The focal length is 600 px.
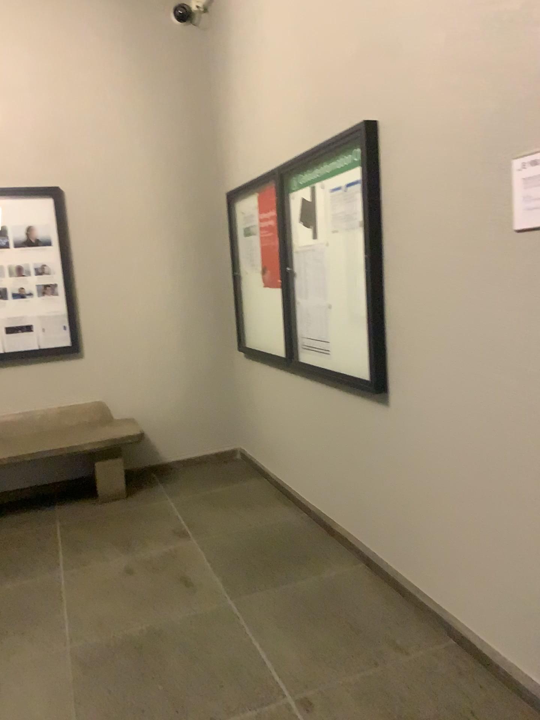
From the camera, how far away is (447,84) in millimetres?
2010

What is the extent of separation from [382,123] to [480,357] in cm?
104

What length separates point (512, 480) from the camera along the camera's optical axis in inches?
75.6

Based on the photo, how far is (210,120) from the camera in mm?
4371

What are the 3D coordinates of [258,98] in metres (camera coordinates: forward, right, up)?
(3.63, -0.06, 1.54)

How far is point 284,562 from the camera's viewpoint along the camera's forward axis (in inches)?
116

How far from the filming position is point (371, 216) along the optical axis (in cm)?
244

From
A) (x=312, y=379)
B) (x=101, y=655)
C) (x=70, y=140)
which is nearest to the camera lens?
(x=101, y=655)

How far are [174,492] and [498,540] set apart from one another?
2.52 meters

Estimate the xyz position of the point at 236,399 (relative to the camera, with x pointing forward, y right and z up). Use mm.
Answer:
(4672, -254, -369)

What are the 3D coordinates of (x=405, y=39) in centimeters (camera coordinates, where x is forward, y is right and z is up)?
(220, 50, 115)

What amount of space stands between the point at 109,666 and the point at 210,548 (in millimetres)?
969

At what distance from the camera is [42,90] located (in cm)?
397

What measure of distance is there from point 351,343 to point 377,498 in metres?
0.74

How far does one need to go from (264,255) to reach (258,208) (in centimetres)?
33

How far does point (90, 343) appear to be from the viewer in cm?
423

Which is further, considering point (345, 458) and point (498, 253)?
point (345, 458)

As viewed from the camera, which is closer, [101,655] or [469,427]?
[469,427]

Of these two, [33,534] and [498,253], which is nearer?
[498,253]

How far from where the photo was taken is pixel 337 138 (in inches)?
107

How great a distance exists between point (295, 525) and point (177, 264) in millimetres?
2083

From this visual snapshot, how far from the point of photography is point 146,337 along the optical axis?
4379 millimetres

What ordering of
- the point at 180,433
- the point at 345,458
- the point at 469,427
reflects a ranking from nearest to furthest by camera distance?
the point at 469,427
the point at 345,458
the point at 180,433
